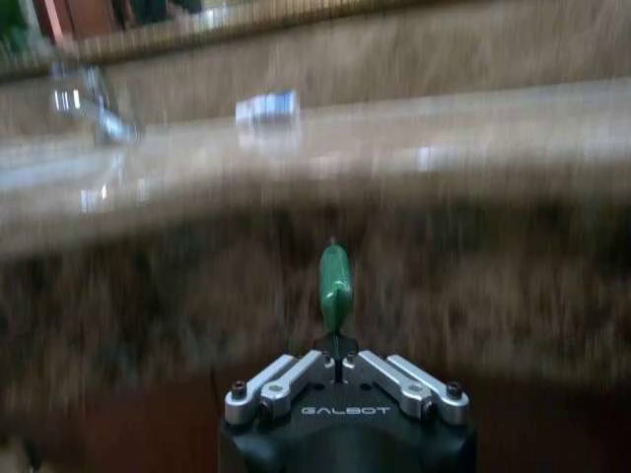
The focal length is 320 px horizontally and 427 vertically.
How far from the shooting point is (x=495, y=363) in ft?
1.238
